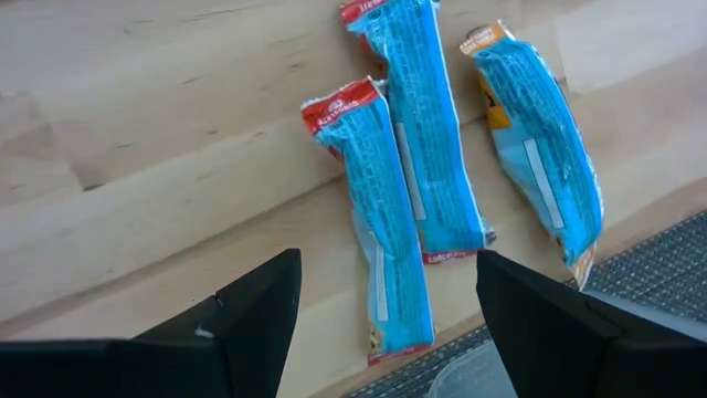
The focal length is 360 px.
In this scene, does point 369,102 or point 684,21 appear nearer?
point 369,102

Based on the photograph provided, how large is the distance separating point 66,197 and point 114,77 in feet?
0.17

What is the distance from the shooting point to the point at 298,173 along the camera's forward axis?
0.539 feet

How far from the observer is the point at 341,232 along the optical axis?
17.2 cm

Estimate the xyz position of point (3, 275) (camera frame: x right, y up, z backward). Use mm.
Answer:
(-145, -30, -146)

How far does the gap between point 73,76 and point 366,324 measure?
167 mm

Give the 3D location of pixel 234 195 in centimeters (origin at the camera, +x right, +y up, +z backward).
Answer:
(-5.4, 0.3, -16.0)

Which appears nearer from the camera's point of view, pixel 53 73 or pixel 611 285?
pixel 53 73

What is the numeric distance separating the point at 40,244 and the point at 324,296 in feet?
0.40

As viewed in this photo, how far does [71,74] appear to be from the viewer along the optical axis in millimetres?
141

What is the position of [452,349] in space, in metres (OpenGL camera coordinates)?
(0.052, -0.080, -0.193)

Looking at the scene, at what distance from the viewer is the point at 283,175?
0.16 m

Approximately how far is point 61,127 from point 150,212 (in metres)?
0.05

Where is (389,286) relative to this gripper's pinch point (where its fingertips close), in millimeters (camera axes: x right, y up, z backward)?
(4, -17, -44)

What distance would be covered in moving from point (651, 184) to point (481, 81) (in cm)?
12.9

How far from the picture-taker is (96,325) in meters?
0.16

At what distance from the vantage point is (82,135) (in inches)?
5.70

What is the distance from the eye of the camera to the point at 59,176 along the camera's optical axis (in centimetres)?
14.5

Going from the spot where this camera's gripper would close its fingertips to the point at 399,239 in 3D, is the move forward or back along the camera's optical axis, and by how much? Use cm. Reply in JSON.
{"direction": "forward", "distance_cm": 4.0}

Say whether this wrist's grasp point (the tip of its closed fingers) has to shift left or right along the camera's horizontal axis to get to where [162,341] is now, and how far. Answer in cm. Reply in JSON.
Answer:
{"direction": "left", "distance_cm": 4.1}

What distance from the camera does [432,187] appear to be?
0.16m

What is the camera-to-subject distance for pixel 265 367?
7.7cm

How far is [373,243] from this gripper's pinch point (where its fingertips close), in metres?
0.04

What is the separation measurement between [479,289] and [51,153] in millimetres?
170

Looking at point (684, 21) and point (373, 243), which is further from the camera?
point (684, 21)
